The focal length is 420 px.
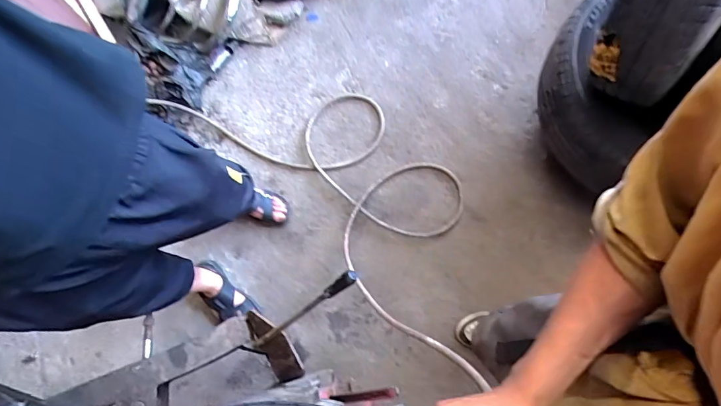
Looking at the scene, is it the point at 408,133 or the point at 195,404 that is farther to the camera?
the point at 408,133

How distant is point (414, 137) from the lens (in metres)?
1.430

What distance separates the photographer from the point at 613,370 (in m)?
0.412

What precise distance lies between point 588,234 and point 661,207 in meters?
1.129

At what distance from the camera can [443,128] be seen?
1444 mm

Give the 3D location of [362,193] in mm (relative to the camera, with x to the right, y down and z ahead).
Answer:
(8, -32, 1382)

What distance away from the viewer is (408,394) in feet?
4.032

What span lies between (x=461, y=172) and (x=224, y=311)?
0.861 meters

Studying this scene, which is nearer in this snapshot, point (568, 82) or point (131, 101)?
point (131, 101)

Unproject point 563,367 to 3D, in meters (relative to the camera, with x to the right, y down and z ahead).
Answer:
(0.187, 0.152, 0.383)

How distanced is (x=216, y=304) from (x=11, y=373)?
0.653m

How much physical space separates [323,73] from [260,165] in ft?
1.283

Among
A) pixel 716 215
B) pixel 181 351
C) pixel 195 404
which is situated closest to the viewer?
pixel 716 215

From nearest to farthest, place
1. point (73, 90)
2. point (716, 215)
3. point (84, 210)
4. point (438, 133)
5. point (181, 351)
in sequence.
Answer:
point (716, 215)
point (73, 90)
point (84, 210)
point (181, 351)
point (438, 133)

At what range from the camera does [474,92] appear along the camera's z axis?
1455mm

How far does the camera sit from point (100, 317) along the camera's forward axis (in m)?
0.696

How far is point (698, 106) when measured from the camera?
288 millimetres

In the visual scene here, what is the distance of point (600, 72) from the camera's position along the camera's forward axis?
32.83 inches

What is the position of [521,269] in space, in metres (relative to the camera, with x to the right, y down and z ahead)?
(0.523, 0.215, 1.352)

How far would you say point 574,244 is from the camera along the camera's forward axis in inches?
53.47

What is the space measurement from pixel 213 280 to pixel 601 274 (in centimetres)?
107.7

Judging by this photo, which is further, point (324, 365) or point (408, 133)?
point (408, 133)

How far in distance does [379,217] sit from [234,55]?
768mm
